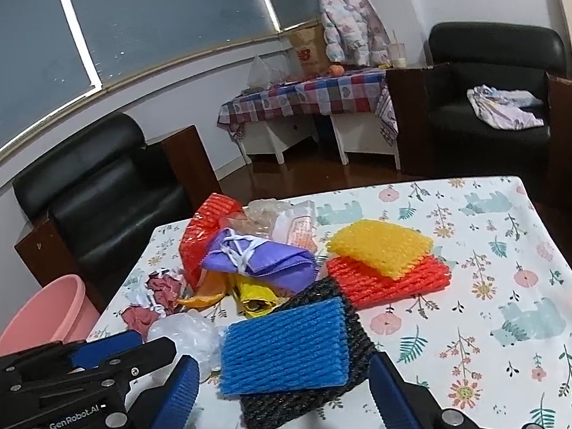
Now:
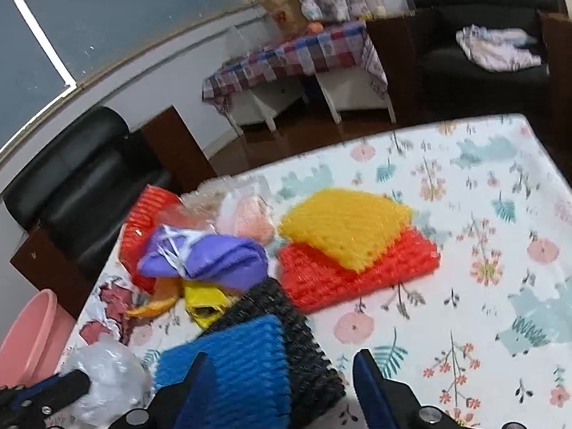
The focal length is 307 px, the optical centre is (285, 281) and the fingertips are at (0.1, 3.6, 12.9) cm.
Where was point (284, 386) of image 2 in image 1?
[345, 351]
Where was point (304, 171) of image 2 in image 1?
[338, 204]
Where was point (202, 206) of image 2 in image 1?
[252, 220]
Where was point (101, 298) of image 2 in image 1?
[148, 285]
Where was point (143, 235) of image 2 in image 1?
[206, 234]
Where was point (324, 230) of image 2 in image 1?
[368, 248]
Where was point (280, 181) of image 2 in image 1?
[317, 210]
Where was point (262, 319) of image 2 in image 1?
[332, 299]
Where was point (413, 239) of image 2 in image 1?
[432, 262]
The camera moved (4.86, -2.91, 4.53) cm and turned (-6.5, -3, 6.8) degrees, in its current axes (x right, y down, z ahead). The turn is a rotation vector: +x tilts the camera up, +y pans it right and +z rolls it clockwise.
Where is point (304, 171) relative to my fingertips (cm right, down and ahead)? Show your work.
Same point in image 1: (338, 204)
Lens distortion: small
Corrected for the turn = (338, 204) rotated by (6.5, 3, -6.8) degrees = (345, 158)
Shift in x = 345 - 304 = 41 px
Pixels from centre = 345 - 285 = 60 px
Depth = (focal length * move right - pixels from centre * move ahead) / shift = (307 * 4.86 - 60 * 4.53) / 41 = (1492.02 - 271.8) / 41 = 1220.22 / 41 = 29.8 cm
Right of the camera ≈ 1.9 cm
Down from the camera ≈ -11.2 cm
Offset = (right, down, depth) - fingertips = (1.9, -11.2, 29.8) - (0.1, 3.6, 12.9) = (1.8, -14.8, 16.9) cm
Between the fingers? no
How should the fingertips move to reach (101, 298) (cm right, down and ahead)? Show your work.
Same point in image 1: (148, 285)
Lens distortion: too large to triangulate
Depth ≈ 24.8 cm
Right of the camera ≈ -17.1 cm
Down from the camera ≈ 1.6 cm
Offset = (right, down, depth) - fingertips = (-17.1, 1.6, 24.8) - (0.1, 3.6, 12.9) = (-17.2, -2.0, 11.9) cm
Between the fingers? no
